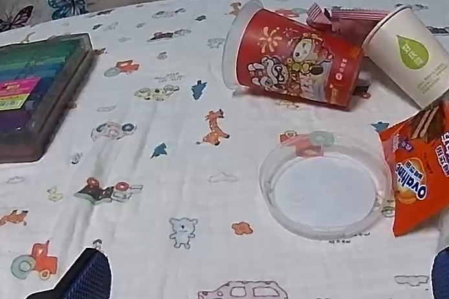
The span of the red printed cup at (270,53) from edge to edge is 6.7 cm.
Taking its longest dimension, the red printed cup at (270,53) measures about 12.0 cm.
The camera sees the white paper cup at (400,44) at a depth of 32.8 cm.
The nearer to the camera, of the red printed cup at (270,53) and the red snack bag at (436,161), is the red snack bag.
